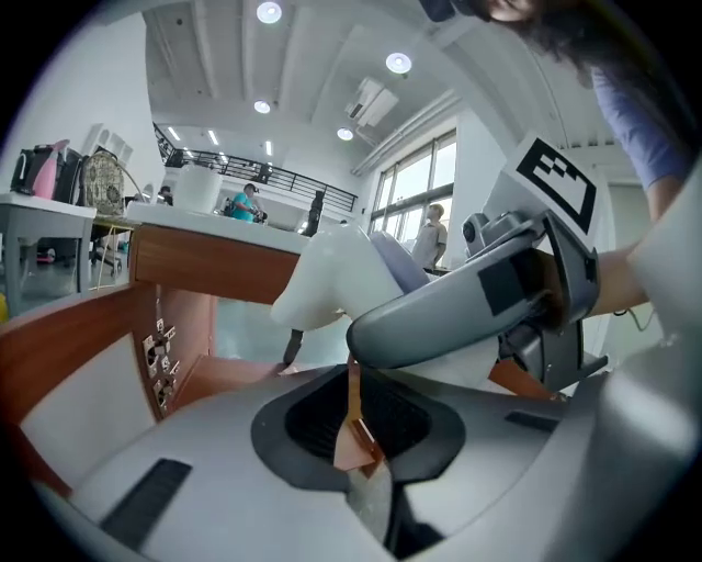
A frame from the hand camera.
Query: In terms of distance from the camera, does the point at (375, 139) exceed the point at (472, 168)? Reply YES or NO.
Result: YES.
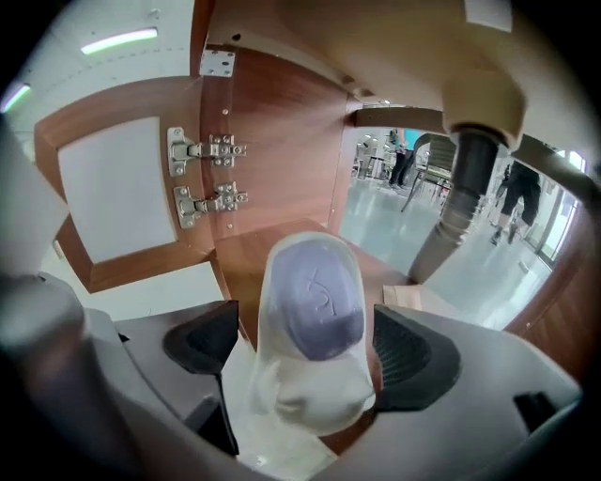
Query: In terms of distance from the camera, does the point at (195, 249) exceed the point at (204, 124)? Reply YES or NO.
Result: YES.
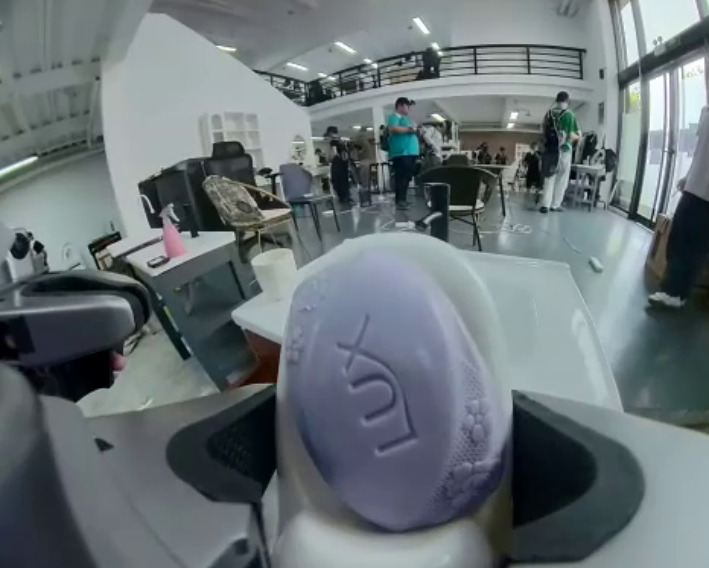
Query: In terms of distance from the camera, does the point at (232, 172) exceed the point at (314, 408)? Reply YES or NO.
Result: YES.
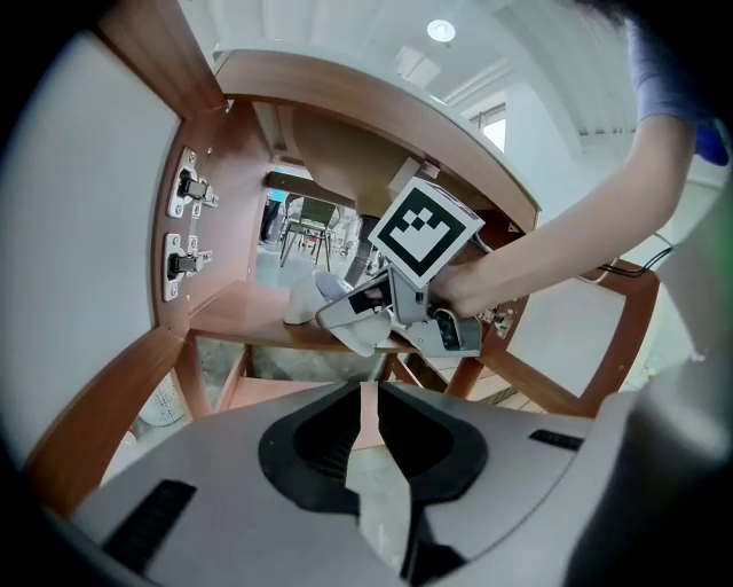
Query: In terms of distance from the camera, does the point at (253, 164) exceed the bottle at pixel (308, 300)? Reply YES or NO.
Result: YES.
